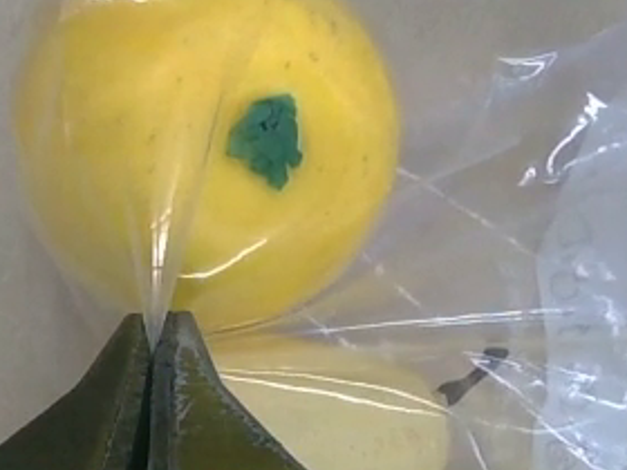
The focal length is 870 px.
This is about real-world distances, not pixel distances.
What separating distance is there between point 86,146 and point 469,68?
152mm

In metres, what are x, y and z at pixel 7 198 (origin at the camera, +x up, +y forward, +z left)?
(0.009, 0.215, 0.078)

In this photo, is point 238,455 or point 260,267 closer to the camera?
point 238,455

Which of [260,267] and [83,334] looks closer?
[260,267]

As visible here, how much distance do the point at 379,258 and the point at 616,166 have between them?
90mm

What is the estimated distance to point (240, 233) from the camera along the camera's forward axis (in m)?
0.152

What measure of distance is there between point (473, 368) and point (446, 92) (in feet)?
0.272

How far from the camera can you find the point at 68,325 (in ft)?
0.724

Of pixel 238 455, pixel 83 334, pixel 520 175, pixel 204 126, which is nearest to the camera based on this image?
pixel 238 455

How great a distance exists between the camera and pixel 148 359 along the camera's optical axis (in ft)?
0.390

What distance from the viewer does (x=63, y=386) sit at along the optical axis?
220mm

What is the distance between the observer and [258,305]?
164mm

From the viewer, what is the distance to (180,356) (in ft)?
0.391

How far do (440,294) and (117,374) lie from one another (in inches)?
6.59

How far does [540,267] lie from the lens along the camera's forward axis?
28.1cm

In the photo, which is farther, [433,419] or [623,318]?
[623,318]

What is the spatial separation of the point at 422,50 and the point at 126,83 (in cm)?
13.5

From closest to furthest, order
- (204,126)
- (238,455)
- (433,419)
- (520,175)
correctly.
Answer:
(238,455) → (204,126) → (433,419) → (520,175)

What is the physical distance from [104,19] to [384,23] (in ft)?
0.399

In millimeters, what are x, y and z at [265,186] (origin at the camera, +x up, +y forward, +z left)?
(8, 151, 9)

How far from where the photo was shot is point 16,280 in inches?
8.50

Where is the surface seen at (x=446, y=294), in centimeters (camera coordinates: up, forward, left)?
(-1.7, 26.7, -3.9)

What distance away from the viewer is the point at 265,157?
0.150m
